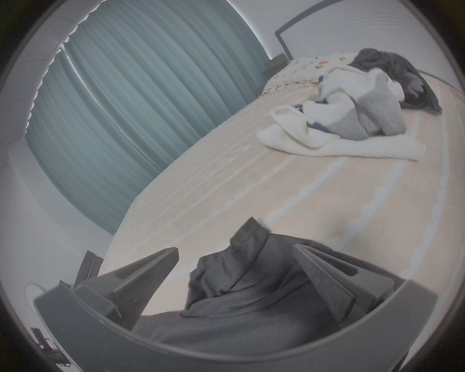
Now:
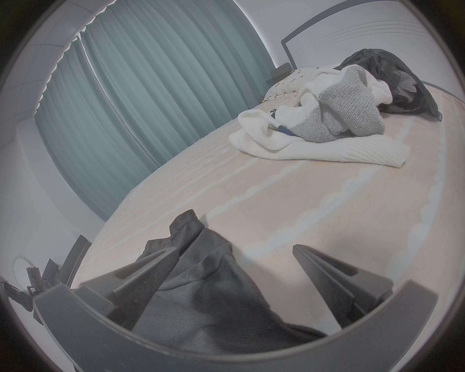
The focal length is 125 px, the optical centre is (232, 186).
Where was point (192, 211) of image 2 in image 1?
[252, 219]
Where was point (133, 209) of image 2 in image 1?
[147, 219]
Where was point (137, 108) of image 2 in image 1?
[132, 113]
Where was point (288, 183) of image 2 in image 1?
[340, 180]
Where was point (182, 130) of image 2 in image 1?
[181, 131]
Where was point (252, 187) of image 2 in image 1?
[305, 186]
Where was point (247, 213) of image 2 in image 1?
[313, 212]
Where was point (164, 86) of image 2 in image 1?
[158, 87]
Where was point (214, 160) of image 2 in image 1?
[237, 159]
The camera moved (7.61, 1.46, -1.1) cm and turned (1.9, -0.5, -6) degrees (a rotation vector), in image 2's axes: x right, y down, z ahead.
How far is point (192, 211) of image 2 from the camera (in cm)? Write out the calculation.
In image 1: (252, 219)
Lens distortion: small
Corrected for the turn = (252, 219) rotated by (-1.9, 0.5, 6) degrees = (249, 226)
Disparity in x = 249 - 192 = 57 px
Pixels from centre = 249 - 232 = 17 px
Depth = (focal length * move right - pixels from centre * move ahead) / disparity = (125 * 7.61 - 17 * (-1.1)) / 57 = (951.25 - (-18.7)) / 57 = 969.95 / 57 = 17.0 cm
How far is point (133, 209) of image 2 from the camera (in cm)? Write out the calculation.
In image 1: (147, 219)
Lens distortion: too large to triangulate
Depth ≈ 45.9 cm
